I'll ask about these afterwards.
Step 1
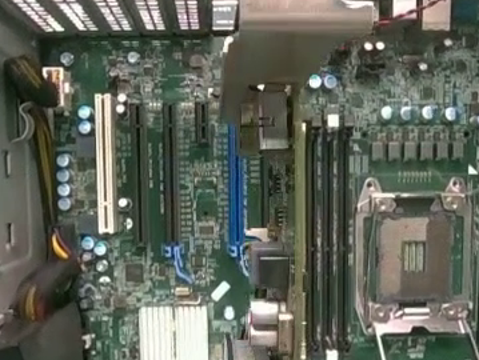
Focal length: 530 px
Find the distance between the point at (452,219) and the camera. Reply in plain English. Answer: Seen from the camera, the point at (452,219) lies at a depth of 13.5 inches.
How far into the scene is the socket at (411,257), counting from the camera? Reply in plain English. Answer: Relative to the camera, the socket at (411,257) sits at a depth of 13.5 inches.
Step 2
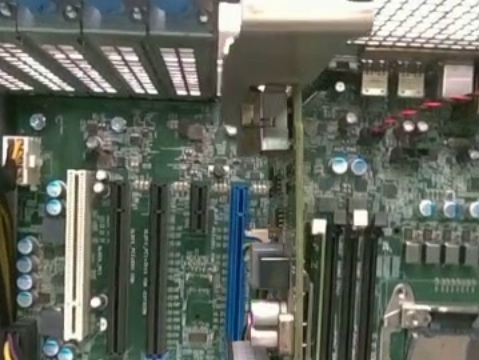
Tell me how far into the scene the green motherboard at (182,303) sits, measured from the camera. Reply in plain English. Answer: The green motherboard at (182,303) lies at roughly 10.7 inches from the camera.
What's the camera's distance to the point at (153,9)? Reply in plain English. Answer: From the viewpoint of this photo, the point at (153,9) is 6.5 inches away.
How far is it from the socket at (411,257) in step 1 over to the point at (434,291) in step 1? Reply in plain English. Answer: The distance from the socket at (411,257) in step 1 to the point at (434,291) in step 1 is 1.1 inches.
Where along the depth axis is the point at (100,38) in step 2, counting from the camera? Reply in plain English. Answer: The picture puts the point at (100,38) in step 2 at a depth of 6.7 inches.
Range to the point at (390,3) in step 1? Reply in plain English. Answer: From where the picture was taken, the point at (390,3) in step 1 is about 12.7 inches away.
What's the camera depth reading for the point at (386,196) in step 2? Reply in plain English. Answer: Looking through the camera, the point at (386,196) in step 2 is about 10.9 inches away.
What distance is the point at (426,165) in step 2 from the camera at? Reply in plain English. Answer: In camera coordinates, the point at (426,165) in step 2 has a depth of 11.0 inches.
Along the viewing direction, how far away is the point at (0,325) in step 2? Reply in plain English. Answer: The point at (0,325) in step 2 sits 10.4 inches from the camera.
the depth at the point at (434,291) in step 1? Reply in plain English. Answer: Along the camera's viewing axis, the point at (434,291) in step 1 is 13.5 inches out.
